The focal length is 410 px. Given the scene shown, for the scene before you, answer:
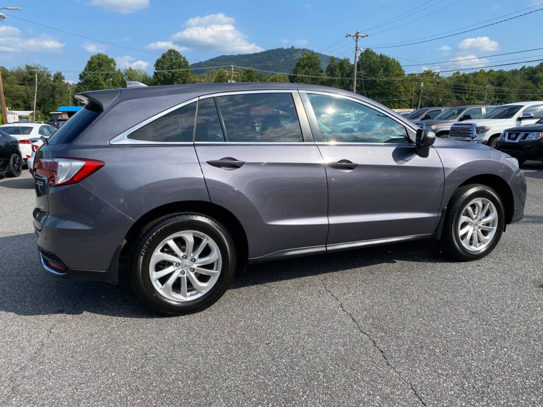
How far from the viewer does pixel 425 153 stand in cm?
387

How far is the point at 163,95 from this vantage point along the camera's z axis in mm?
3188

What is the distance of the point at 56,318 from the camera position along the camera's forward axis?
125 inches

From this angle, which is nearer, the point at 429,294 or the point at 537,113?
the point at 429,294

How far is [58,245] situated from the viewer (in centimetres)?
293

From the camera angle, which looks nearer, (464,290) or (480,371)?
(480,371)

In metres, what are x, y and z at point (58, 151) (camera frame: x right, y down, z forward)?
(-1.53, -0.37, 2.96)

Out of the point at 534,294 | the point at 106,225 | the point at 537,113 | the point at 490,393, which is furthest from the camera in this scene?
the point at 537,113

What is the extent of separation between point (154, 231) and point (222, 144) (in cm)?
85

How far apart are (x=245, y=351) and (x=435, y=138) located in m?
2.63

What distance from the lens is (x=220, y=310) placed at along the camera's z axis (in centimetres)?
327

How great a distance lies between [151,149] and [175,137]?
0.22 metres

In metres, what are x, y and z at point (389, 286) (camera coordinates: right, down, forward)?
(1.05, 0.74, 3.67)

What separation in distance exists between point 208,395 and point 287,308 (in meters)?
1.13

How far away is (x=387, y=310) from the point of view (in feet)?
10.6

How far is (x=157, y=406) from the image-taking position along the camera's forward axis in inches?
86.7

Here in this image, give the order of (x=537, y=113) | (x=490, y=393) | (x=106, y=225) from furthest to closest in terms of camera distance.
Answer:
(x=537, y=113) → (x=106, y=225) → (x=490, y=393)

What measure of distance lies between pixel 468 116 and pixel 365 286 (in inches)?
542

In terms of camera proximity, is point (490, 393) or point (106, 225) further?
point (106, 225)

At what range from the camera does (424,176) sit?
12.7 ft

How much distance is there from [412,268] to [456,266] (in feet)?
1.45

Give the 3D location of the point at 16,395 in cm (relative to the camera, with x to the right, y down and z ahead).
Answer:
(-141, 107, 228)

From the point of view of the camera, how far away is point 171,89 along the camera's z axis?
3.26 m
